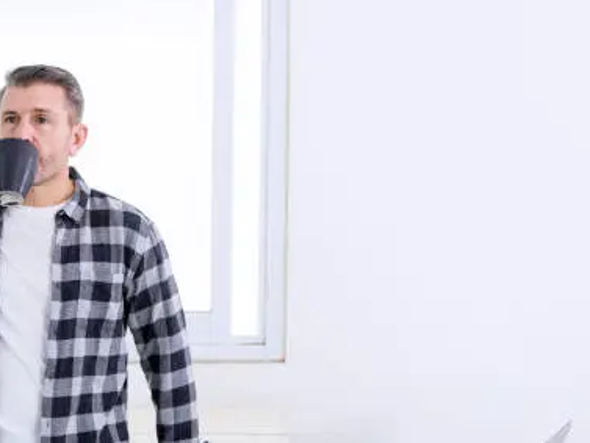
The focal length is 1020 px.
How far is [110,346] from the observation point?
1.73 metres

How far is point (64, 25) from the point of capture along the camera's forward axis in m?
2.59

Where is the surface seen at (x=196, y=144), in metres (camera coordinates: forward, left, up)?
(2.65, 0.26, 0.20)

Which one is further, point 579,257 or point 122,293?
point 579,257

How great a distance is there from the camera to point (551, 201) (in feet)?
8.44

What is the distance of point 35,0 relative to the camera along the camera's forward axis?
259cm

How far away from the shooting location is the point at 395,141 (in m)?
2.55

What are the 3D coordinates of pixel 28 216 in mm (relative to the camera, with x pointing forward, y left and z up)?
(1710, 454, 8)

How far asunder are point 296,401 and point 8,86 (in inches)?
47.1

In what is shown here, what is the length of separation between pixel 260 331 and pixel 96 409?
3.09 feet

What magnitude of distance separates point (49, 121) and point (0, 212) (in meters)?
0.18

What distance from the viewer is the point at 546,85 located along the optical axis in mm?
2556

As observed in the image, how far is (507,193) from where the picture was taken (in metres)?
2.57

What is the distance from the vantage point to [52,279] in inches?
65.6

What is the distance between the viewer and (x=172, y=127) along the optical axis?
2.64 meters

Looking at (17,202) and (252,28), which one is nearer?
(17,202)

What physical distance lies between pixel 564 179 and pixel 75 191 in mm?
1334

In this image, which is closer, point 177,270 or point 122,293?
point 122,293

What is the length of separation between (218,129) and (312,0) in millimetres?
392

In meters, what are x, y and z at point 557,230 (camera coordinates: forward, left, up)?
(2.58, -0.65, -0.02)

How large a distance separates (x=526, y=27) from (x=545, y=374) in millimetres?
864
